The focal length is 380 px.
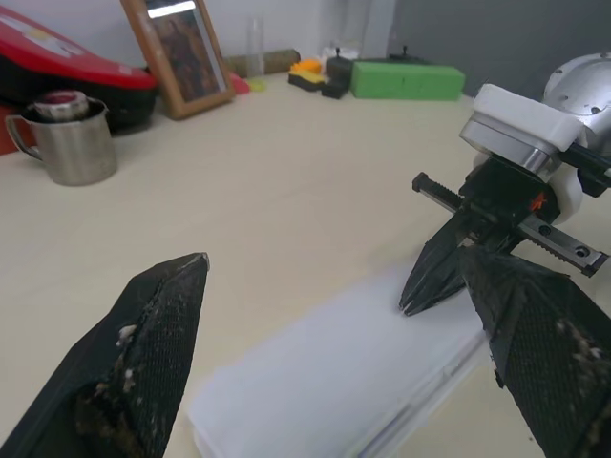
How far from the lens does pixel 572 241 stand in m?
0.211

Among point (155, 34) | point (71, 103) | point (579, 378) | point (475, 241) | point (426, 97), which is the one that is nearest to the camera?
point (579, 378)

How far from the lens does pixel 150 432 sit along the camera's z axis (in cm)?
6.5

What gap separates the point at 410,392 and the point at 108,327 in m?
0.219

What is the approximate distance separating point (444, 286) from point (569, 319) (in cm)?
20.1

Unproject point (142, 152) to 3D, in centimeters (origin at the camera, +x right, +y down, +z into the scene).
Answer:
(-21.2, -10.3, 49.4)

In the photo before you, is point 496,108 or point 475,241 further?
point 475,241

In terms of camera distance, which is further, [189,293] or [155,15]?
[155,15]

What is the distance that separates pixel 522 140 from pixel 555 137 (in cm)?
1.4

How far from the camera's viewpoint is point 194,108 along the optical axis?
59.6 cm

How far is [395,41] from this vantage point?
102.9 cm

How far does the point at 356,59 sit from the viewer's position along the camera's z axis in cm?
80.1

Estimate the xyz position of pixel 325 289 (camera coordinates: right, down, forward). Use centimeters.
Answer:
(1.6, 4.6, 29.9)

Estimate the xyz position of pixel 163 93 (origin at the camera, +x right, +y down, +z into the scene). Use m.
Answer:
(-0.213, -0.209, 0.570)

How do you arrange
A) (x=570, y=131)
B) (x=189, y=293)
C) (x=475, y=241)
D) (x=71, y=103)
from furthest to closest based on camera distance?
(x=71, y=103), (x=475, y=241), (x=570, y=131), (x=189, y=293)

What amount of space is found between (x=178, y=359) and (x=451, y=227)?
208mm

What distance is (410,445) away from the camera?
0.713 feet

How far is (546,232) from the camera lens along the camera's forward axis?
0.724 feet

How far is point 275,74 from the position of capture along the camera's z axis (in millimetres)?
814

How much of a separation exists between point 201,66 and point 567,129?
575 millimetres

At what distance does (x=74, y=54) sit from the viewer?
483 millimetres

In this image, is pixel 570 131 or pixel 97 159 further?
pixel 97 159

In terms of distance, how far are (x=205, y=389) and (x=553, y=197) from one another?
0.819 ft
